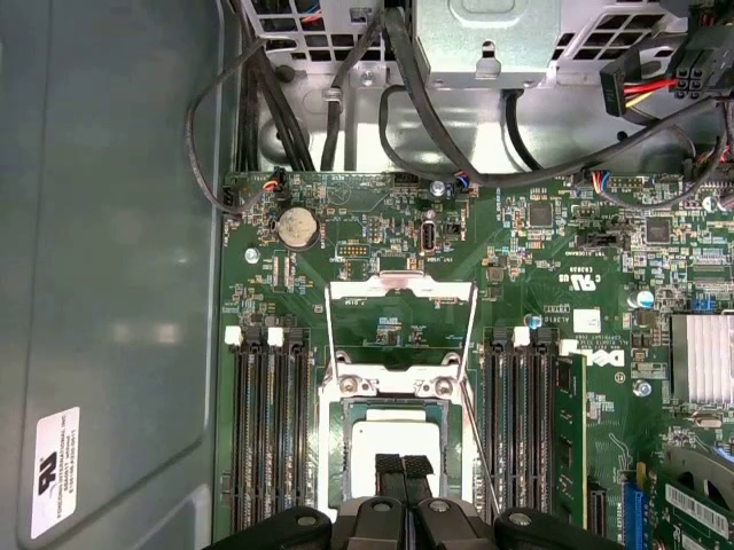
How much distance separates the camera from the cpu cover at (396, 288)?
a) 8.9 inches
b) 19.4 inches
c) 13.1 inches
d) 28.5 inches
a) 8.9 inches

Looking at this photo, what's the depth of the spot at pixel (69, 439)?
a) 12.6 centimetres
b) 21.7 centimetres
a) 12.6 centimetres

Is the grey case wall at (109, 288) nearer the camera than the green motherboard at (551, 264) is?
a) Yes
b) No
a) Yes

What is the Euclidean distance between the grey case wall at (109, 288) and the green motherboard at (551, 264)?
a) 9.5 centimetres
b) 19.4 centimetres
b) 19.4 centimetres

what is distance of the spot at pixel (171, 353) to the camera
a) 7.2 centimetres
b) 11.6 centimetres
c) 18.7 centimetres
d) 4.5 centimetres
c) 18.7 centimetres

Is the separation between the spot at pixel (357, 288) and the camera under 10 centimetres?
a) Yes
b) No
b) No

